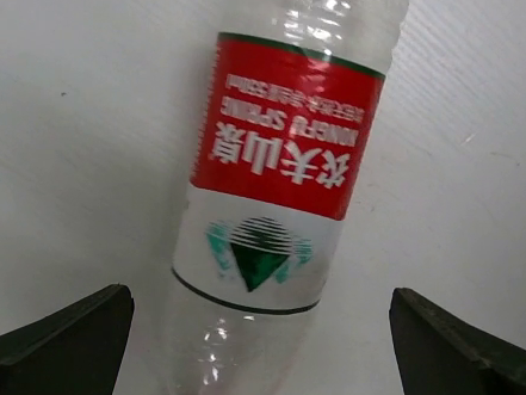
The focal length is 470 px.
(1) Give the lateral move that would center the gripper on the red-label bottle seen at (284,168). Answer in a sentence.
Solution: The lateral move that lines the hand up with the red-label bottle seen at (284,168) is 0.008 metres to the right.
(2) Still short of the red-label bottle seen at (284,168) after the jaws advance 0.02 metres straight ahead? True or false?
Solution: true
